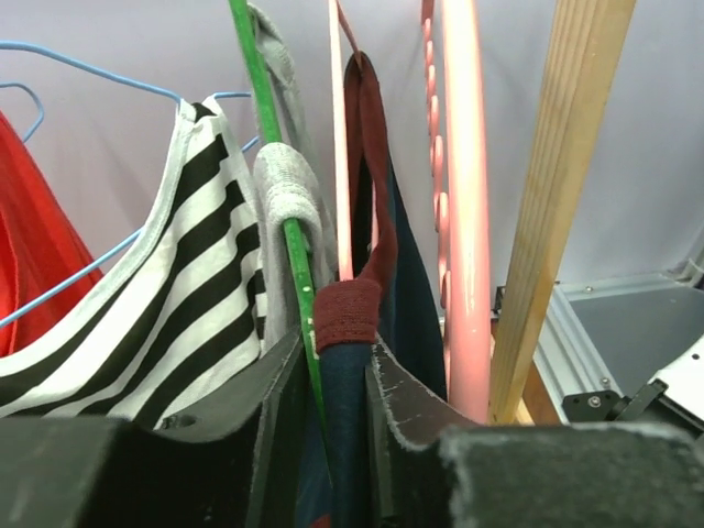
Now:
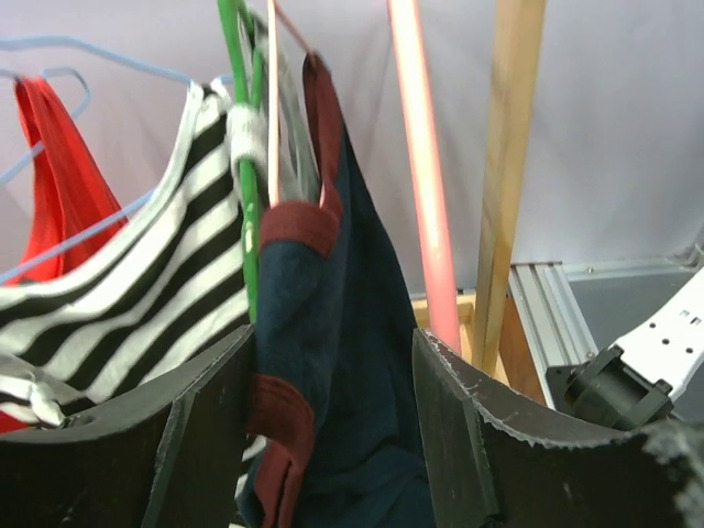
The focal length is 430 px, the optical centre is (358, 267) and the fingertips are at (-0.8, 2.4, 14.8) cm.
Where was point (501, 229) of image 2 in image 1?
[545, 263]
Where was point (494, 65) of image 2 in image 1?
[549, 79]
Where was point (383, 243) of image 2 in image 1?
[420, 280]
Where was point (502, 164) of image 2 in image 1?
[556, 193]
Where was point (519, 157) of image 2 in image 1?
[577, 185]
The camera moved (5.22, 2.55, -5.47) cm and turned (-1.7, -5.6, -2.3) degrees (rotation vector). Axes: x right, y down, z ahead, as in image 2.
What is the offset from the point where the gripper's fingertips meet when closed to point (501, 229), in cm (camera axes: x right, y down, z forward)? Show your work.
Same point in image 1: (545, 263)
Lens distortion: small
Corrected for the turn = (545, 263) rotated by (1.7, 5.6, 2.3) degrees = (598, 258)
Parallax in x = 598 - 501 = 97 px
Pixels from centre = 598 - 358 = 240 px
Depth = (focal length × move right - pixels from centre × move ahead) / parallax = (430 × 5.22 - 240 × (-5.47)) / 97 = (2244.6 - (-1312.8)) / 97 = 3557.4 / 97 = 36.7 cm
Right of the camera = (x - centre x) × depth / focal length = (501 - 358) × 36.7 / 430 = 12.2 cm
Down from the camera = (y - centre y) × depth / focal length = (229 - 267) × 36.7 / 430 = -3.2 cm
Offset = (right, down, depth) - fingertips = (12.2, -3.2, 36.7) - (-0.8, 2.4, 14.8) = (13.0, -5.6, 21.9) cm
If I closed now, would that point be between the fingertips? no
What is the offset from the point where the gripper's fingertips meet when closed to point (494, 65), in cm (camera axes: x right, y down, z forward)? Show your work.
Same point in image 1: (549, 79)
Lens distortion: small
Corrected for the turn = (549, 79) rotated by (1.7, 5.6, 2.3) degrees = (613, 63)
Parallax in x = 613 - 494 = 119 px
Pixels from centre = 613 - 358 = 255 px
Depth = (focal length × move right - pixels from centre × move ahead) / parallax = (430 × 5.22 - 255 × (-5.47)) / 119 = (2244.6 - (-1394.85)) / 119 = 3639.45 / 119 = 30.6 cm
Right of the camera ≈ 9.7 cm
Down from the camera ≈ -14.5 cm
Offset = (right, down, depth) - fingertips = (9.7, -14.5, 30.6) - (-0.8, 2.4, 14.8) = (10.5, -16.9, 15.8) cm
If I closed now, would that point be between the fingertips? no
